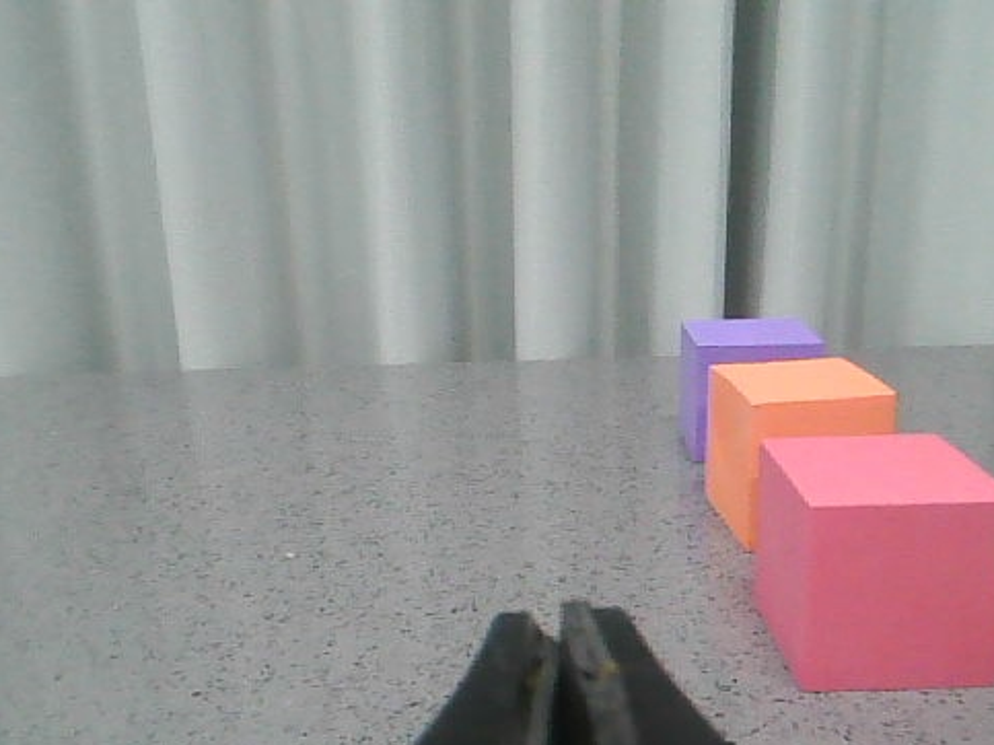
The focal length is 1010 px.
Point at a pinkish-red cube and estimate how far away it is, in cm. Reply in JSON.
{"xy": [885, 560], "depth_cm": 29.0}
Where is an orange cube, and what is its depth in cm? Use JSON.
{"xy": [826, 396], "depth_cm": 38.7}
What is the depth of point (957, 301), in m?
0.726
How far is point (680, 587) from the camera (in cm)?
37.1
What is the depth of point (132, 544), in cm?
42.0
